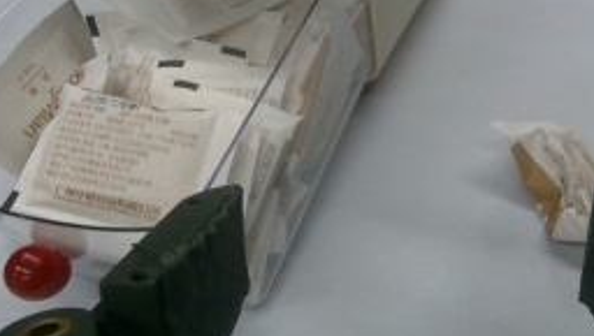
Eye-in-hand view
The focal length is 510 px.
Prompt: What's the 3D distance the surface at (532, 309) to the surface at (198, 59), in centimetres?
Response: About 14.4 cm.

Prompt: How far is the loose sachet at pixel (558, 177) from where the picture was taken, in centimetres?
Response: About 16.6 cm.

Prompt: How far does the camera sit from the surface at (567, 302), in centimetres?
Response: About 15.1 cm.

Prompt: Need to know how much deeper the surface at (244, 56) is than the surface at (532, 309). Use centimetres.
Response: About 3.8 cm.

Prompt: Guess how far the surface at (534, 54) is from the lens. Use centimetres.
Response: About 24.1 cm.

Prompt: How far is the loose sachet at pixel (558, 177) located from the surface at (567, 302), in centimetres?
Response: About 4.3 cm.

